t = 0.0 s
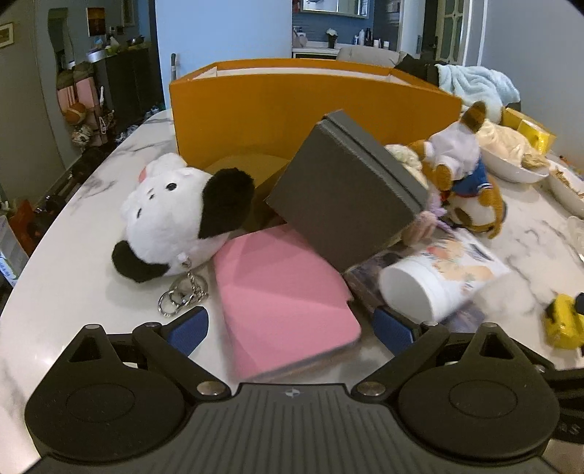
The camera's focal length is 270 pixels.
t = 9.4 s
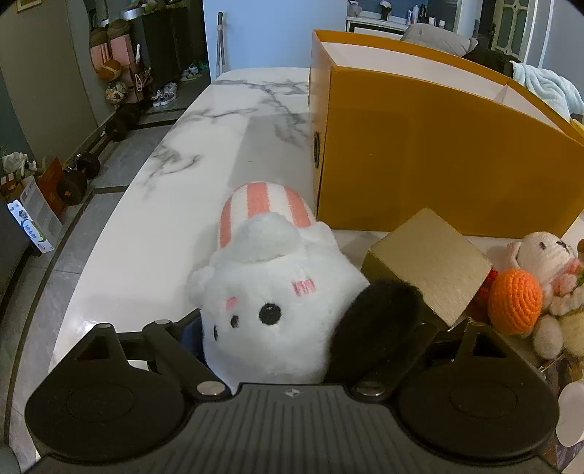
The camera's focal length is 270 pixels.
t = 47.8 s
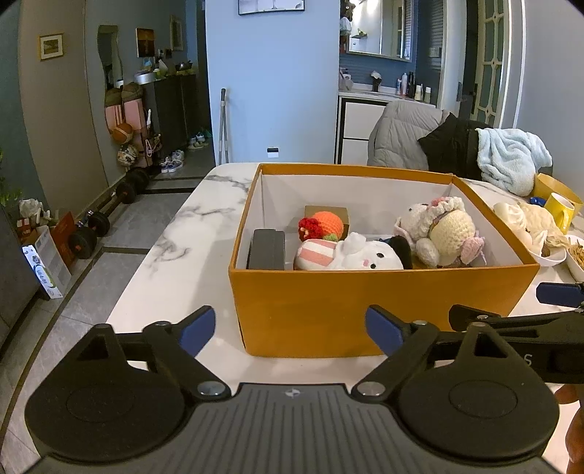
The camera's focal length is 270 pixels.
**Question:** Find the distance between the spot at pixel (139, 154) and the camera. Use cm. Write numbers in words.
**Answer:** two hundred twelve centimetres

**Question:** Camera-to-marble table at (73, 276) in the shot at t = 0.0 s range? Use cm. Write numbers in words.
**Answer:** sixteen centimetres

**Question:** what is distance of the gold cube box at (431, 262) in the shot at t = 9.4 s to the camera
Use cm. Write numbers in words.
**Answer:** twelve centimetres

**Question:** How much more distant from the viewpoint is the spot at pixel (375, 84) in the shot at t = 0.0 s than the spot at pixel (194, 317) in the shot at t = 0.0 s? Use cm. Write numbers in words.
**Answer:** ten centimetres

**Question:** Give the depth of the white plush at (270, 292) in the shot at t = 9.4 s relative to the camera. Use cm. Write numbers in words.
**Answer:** nine centimetres

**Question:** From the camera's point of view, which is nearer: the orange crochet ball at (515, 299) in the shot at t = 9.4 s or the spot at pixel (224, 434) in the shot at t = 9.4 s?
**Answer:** the spot at pixel (224, 434) in the shot at t = 9.4 s

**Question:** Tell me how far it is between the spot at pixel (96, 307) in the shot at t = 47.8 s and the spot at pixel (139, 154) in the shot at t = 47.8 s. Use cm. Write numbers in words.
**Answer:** one hundred sixty-one centimetres

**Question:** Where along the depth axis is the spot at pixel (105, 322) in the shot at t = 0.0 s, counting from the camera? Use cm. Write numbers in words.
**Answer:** fourteen centimetres

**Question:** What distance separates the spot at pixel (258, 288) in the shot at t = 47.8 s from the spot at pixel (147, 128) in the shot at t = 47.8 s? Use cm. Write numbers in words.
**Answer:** two hundred fifty-four centimetres

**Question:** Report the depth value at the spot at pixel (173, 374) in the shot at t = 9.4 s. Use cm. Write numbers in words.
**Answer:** seven centimetres

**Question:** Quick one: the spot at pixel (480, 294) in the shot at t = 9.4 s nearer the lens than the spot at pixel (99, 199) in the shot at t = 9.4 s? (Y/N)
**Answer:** Y

